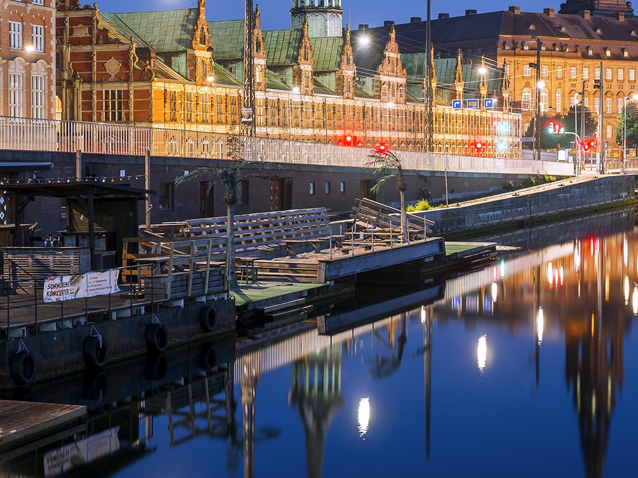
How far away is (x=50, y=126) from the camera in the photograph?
45632mm

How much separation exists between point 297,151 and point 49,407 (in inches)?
1514

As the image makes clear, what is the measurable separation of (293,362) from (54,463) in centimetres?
1124

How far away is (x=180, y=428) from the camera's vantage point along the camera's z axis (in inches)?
952

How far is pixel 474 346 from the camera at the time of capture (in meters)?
35.6

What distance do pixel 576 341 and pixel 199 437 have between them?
16927 mm

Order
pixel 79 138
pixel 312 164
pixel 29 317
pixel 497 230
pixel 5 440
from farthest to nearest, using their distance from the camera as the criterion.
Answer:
1. pixel 497 230
2. pixel 312 164
3. pixel 79 138
4. pixel 29 317
5. pixel 5 440

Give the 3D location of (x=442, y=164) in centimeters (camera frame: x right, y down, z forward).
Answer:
(798, -484, 7678)

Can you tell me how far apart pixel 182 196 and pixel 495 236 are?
26.4 m

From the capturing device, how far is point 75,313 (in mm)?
26765

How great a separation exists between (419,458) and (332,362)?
8.50 metres

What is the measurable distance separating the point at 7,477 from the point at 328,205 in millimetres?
43966

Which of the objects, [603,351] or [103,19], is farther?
[103,19]

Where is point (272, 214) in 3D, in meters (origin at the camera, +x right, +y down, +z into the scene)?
(-1.78, -0.94, 45.41)

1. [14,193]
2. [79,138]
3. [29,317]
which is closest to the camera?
[29,317]

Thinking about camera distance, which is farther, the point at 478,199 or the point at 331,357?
the point at 478,199

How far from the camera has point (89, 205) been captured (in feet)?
99.6

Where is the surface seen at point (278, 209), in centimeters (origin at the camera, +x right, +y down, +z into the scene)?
(-204, -145, 5823)

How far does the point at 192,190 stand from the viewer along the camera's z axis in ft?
166

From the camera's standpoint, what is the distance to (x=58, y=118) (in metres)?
69.8

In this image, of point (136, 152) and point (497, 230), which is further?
point (497, 230)

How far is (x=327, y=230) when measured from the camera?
47.2 metres

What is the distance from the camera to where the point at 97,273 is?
91.7 feet
